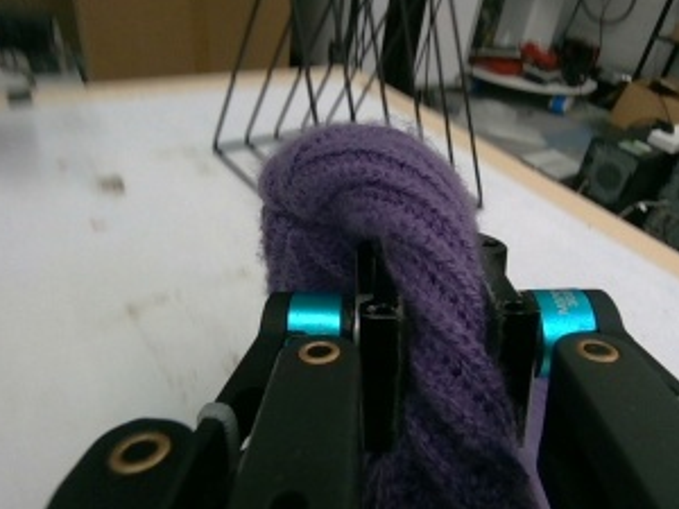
distance between the purple knit at pixel (x=376, y=200) and the surface at (x=308, y=449): 2 inches
distance between the surface at (x=548, y=64) and the surface at (x=136, y=326): 112 inches
distance between the surface at (x=3, y=209) and the surface at (x=116, y=161): 4 inches
distance between the surface at (x=166, y=59) and the surface at (x=41, y=211): 66 inches
